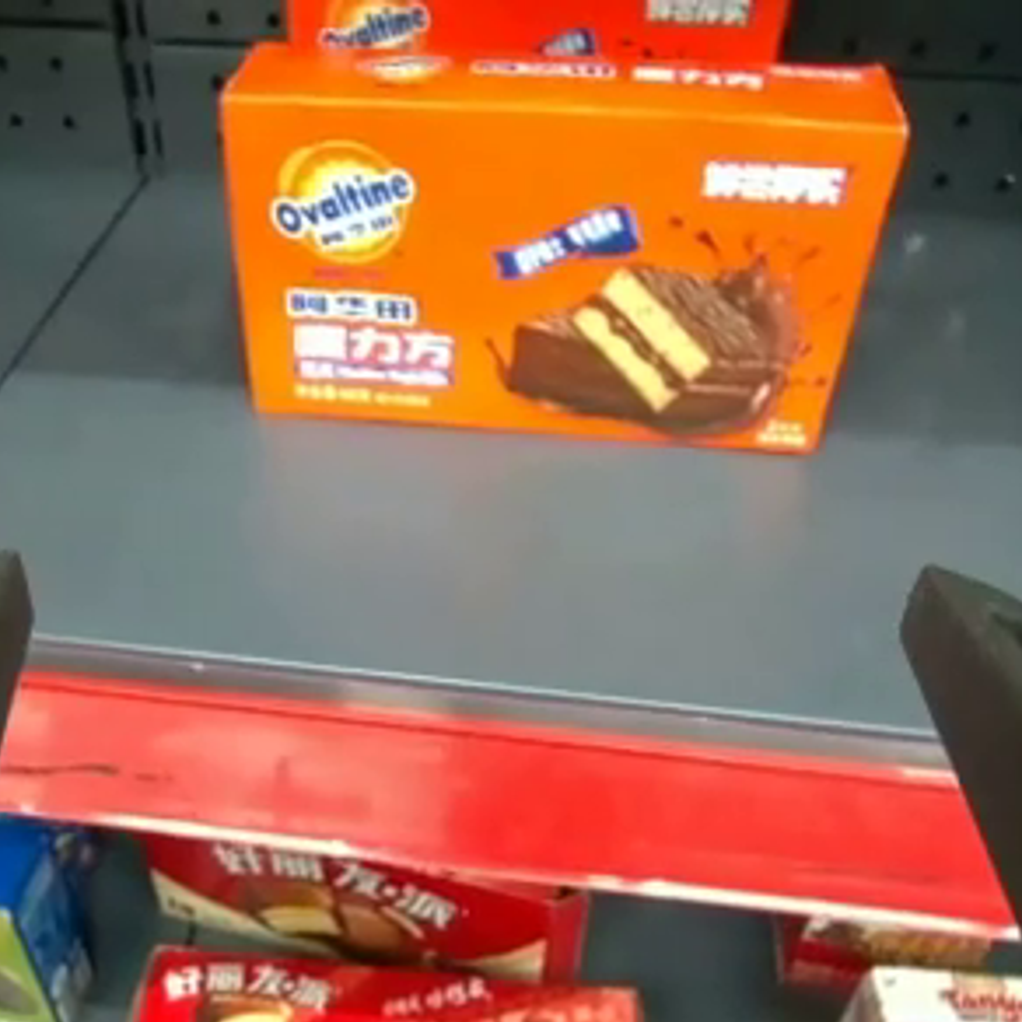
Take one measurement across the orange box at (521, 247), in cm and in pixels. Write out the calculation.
Actual size ≈ 18.6 cm
Edge pixels: (234, 237), (871, 260)
Size in pixels = sqrt((871 - 234)^2 + (260 - 237)^2) = 637 px
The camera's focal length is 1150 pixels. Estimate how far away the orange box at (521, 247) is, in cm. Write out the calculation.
Depth = focal length * actual size / size in pixels = 1150 * 18.6 / 637 = 33.6 cm
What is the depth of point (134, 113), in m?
0.504
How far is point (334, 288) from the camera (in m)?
0.349
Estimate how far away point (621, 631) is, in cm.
31.1
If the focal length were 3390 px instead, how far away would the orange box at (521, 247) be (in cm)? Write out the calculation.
Depth = focal length * actual size / size in pixels = 3390 * 18.6 / 637 = 99.0 cm
